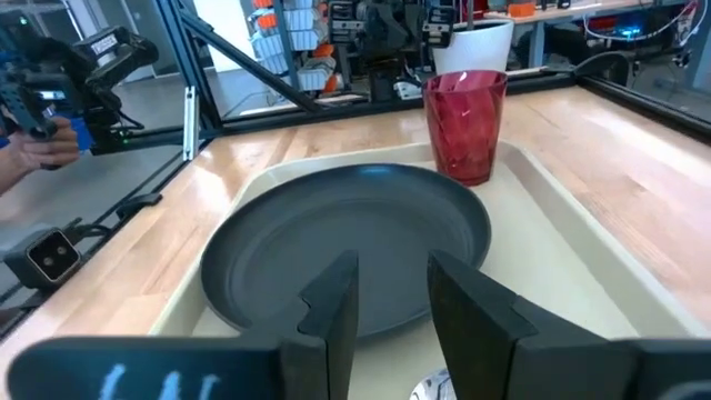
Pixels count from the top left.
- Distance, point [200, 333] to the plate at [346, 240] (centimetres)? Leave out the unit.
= 14.6
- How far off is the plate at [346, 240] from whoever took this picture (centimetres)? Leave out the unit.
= 34.5
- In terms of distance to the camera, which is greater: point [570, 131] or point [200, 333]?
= point [570, 131]
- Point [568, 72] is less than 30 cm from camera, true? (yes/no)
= no
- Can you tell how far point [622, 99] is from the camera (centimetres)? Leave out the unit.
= 55.2
